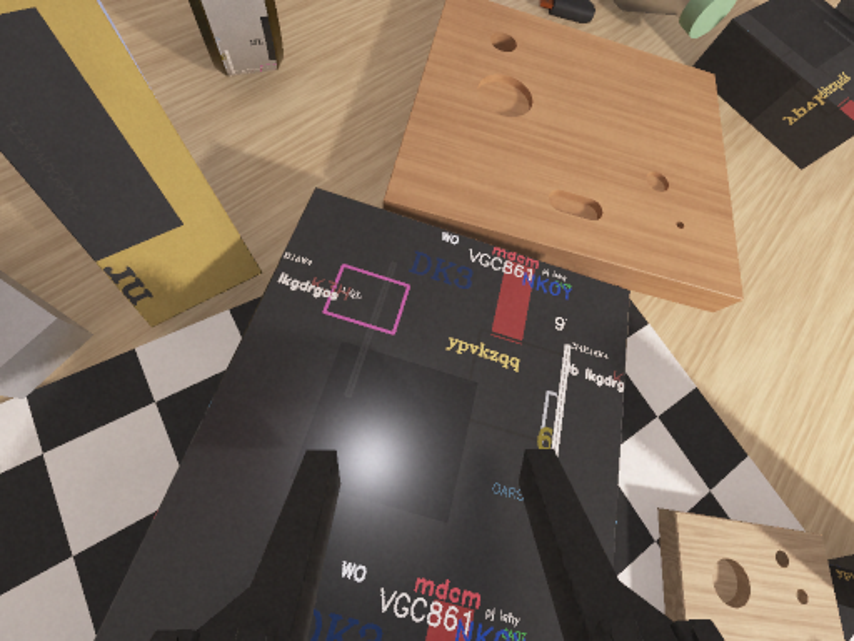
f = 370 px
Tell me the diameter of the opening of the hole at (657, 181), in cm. 1.4cm.
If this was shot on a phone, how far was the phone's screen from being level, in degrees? 22°.
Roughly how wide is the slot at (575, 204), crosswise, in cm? 1.4cm.
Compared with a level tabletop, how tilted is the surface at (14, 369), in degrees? 89°.
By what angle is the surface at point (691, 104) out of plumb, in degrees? 90°.
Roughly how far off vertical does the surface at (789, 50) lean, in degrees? 90°.
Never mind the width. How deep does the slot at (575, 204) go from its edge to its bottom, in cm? 0.5cm.
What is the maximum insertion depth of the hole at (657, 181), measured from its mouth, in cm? 0.3cm.
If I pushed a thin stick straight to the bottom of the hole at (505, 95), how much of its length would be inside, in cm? 0.5cm.
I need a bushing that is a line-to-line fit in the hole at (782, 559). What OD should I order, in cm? 0.6cm.
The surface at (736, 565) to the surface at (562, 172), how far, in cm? 19.6cm.
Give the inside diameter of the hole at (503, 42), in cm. 1.7cm.
